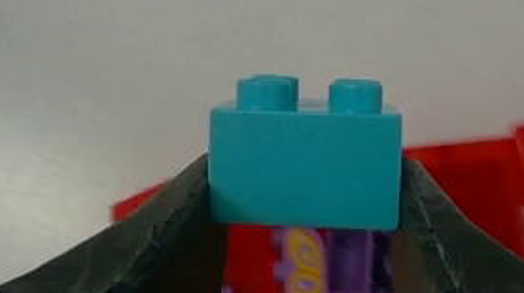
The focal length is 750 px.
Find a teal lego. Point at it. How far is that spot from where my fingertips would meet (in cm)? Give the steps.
Where the fingertips would meet: at (308, 173), depth ≈ 14.9 cm
Teal lego: at (305, 157), depth ≈ 11.9 cm
Forward = object depth - fingertip depth = 11.9 - 14.9 = -3.0 cm
Right of the fingertips ≈ 0.1 cm
Down from the fingertips ≈ -0.6 cm
Straight-line distance = √(forward² + right² + down²) = √((-3.0)² + 0.1² + (-0.6)²) = 3.1 cm
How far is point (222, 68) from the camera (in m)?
0.392
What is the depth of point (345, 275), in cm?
31.3
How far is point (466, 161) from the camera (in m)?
0.309
